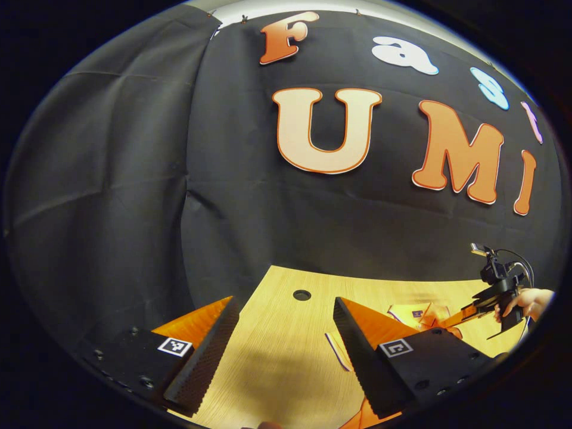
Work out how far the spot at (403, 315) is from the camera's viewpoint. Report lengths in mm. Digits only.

395

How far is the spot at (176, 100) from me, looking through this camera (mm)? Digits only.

441

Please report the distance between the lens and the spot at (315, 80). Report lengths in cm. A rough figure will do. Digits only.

47

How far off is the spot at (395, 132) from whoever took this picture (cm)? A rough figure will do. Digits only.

44

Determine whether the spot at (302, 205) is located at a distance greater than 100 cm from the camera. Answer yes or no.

No.

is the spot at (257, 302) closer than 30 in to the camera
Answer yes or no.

Yes.

